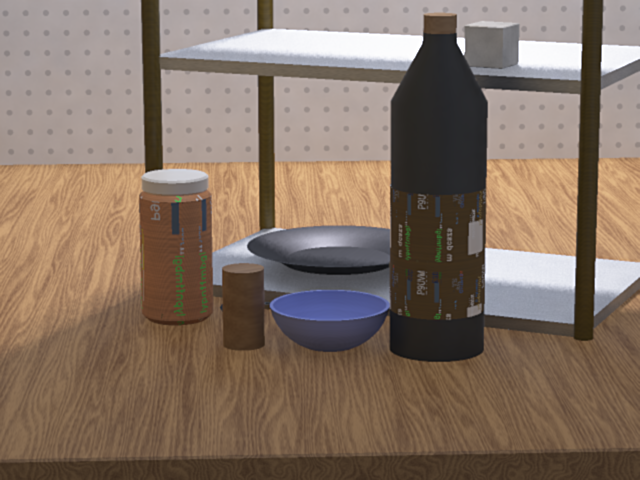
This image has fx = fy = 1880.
Is the gap between the camera and the jar seen at x=176, y=246 smaller than 3.3 meters? Yes.
In this picture, how far from the camera is the bowl seen at x=329, y=309? Give it in metres. A rough figure will do. 1.8 meters.
I'm wondering how far the jar seen at x=176, y=246 is from the block seen at x=491, y=44. Give it in metres. A rough figure will do. 0.4 meters.
Depth reading at the block seen at x=491, y=44? Give it in metres. A rough figure will do. 1.8 meters.
What is the distance between the camera and the cylinder seen at x=243, y=306? Give it in metres. A rough figure will do. 1.7 meters.
How much deeper does pixel x=87, y=92 sit in the image than pixel x=415, y=162? Give it in metres. A rough figure will do. 1.0 meters.
Tell me the distance between the camera and pixel x=10, y=437. Give it in metres. A rough figure will do. 1.5 meters.
Compare pixel x=391, y=284 with pixel x=65, y=68: which one is closer to the camera? Pixel x=391, y=284.
